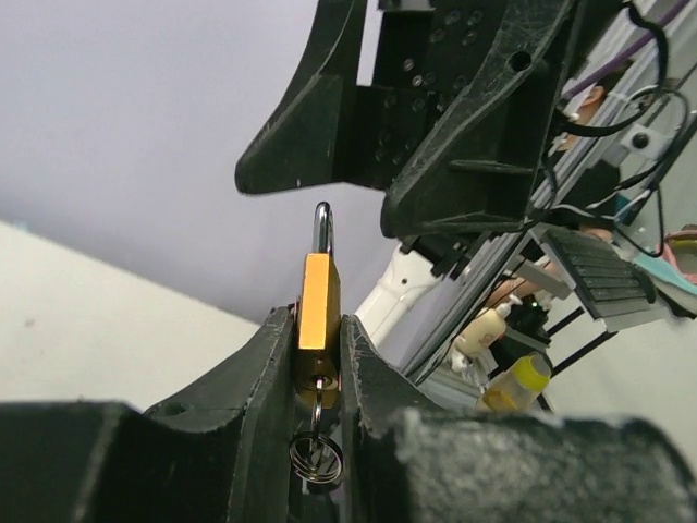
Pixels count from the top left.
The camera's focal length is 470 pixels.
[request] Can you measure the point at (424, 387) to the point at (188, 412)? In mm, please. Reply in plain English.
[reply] The point at (424, 387) and the point at (188, 412) are 918mm apart.
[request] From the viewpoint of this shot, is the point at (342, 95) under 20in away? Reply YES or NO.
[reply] YES.
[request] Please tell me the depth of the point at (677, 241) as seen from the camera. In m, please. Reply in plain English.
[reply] In this image, the depth of the point at (677, 241) is roughly 2.61m.
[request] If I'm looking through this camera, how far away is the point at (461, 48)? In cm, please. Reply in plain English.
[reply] In camera coordinates, the point at (461, 48) has a depth of 21cm.
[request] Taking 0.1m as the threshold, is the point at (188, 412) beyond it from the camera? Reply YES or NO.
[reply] NO.
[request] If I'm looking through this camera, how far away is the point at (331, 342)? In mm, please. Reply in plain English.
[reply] The camera is separated from the point at (331, 342) by 123mm.
